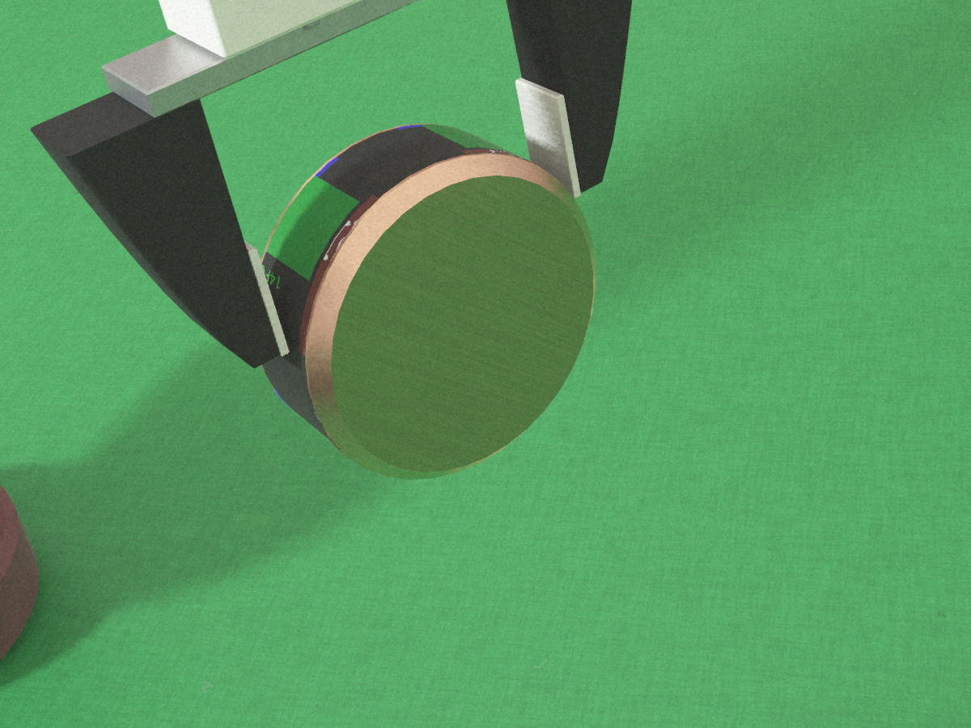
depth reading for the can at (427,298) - 0.36 m
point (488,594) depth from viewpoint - 0.59 m
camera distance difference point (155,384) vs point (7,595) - 0.14 m
